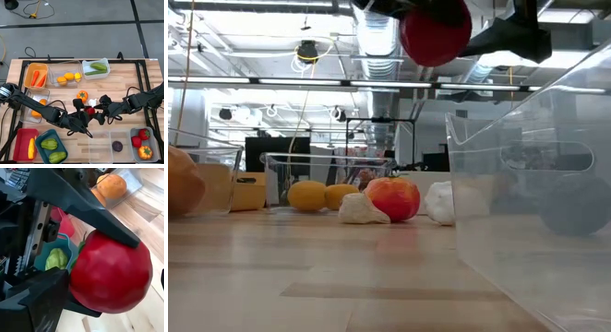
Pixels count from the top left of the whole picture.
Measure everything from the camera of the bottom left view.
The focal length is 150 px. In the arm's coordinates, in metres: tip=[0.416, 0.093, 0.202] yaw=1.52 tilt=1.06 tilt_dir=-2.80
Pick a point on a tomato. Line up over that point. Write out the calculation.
Tomato: pixel (111, 275)
Where the gripper would land: (115, 276)
Gap right in the image ≈ 0.005 m (measured parallel to the ground, though from here the point appears left of the landing spot)
Gap up in the image ≈ -0.006 m
Image right, in the arm's axes = (cos(yaw), sin(yaw)) = (cos(1.52), sin(1.52)) = (0.051, 0.999)
Image up, in the arm's axes = (-sin(yaw), cos(yaw)) = (-0.999, 0.051)
Move = gap right × image right + gap up × image up = 0.005 × (0.051, 0.999) + (-0.006) × (-0.999, 0.051) = (0.006, 0.005) m
Target = tip + move = (0.416, 0.093) + (0.006, 0.005) = (0.422, 0.098) m
Distance to move = √(0.006² + 0.005²) = 0.008 m
Lined up before moving (within 0.02 m)? 0.008 < 0.02, so yes
